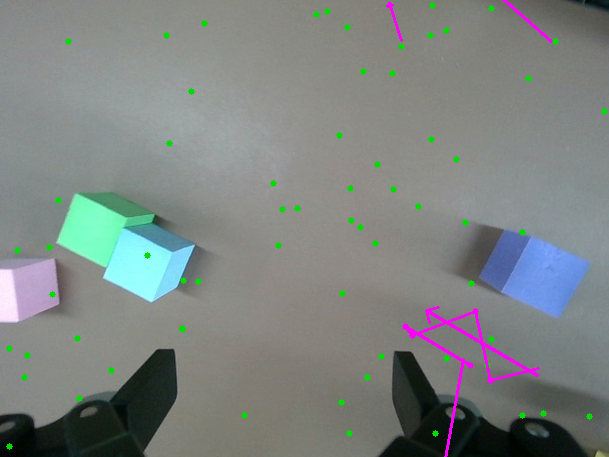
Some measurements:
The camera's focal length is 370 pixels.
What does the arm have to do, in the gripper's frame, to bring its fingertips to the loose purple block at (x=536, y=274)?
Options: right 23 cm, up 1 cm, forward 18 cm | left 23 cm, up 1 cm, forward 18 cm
right 23 cm, up 1 cm, forward 18 cm
